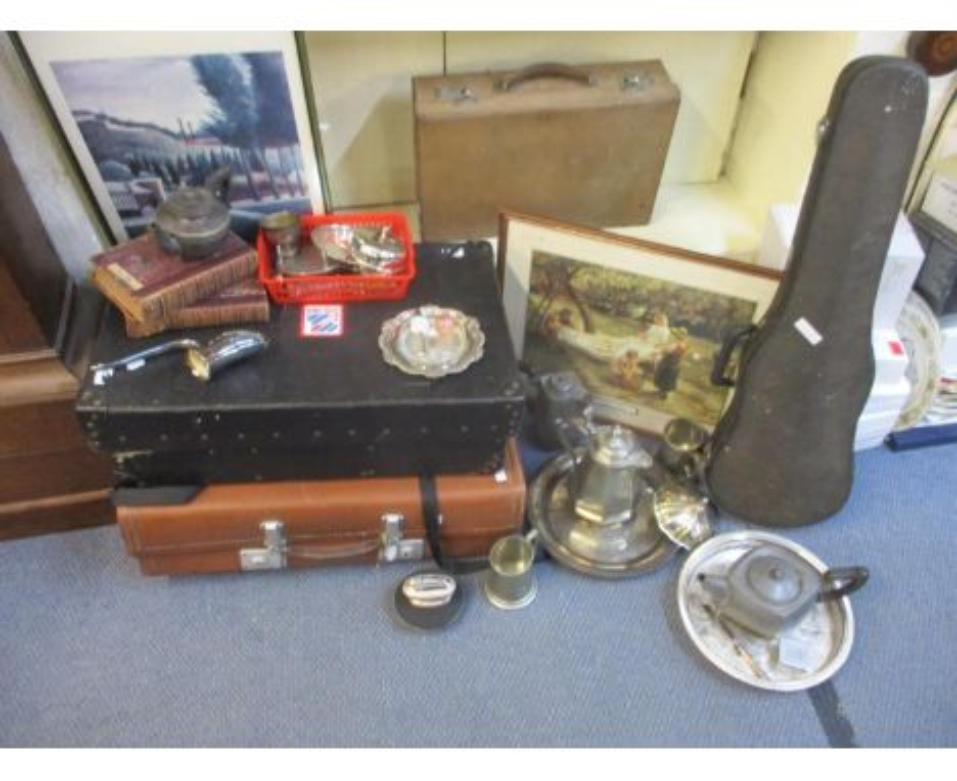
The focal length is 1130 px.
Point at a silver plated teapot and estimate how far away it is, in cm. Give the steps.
Location: (776, 589)
Endpoints: (710, 595), (866, 579)
Apparent span = √((866 − 710)² + (595 − 579)²) = 157 px
Physical span ≈ 23.3 cm
Distance from the camera = focal length × physical span ÷ apparent span = 1130 × 23.3 ÷ 157 = 167.7 cm
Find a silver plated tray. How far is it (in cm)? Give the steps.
Location: (749, 649)
Endpoints: (681, 569), (835, 671)
Apparent span = √((835 − 681)² + (671 − 569)²) = 185 px
Physical span ≈ 28.5 cm
Distance from the camera = focal length × physical span ÷ apparent span = 1130 × 28.5 ÷ 185 = 174.1 cm
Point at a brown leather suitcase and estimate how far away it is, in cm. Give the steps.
Location: (322, 522)
Endpoints: (125, 538), (522, 506)
Apparent span = √((522 − 125)² + (538 − 506)²) = 398 px
Physical span ≈ 61.5 cm
Distance from the camera = focal length × physical span ÷ apparent span = 1130 × 61.5 ÷ 398 = 174.6 cm
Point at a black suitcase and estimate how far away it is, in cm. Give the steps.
Location: (315, 397)
Endpoints: (86, 430), (516, 364)
Apparent span = √((516 − 86)² + (430 − 364)²) = 435 px
Physical span ≈ 63.7 cm
Distance from the camera = focal length × physical span ÷ apparent span = 1130 × 63.7 ÷ 435 = 165.5 cm
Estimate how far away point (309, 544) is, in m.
1.78
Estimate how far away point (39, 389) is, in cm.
169.1
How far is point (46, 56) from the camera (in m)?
1.65
